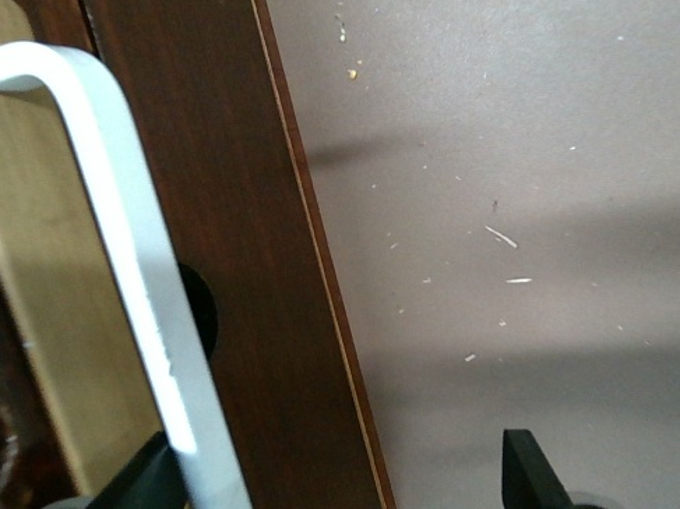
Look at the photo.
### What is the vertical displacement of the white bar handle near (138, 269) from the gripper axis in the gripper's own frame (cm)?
Go 6.0 centimeters up.

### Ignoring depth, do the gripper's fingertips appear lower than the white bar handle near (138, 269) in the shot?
Yes.

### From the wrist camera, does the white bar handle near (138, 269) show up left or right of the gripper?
For the white bar handle near (138, 269), it's left.

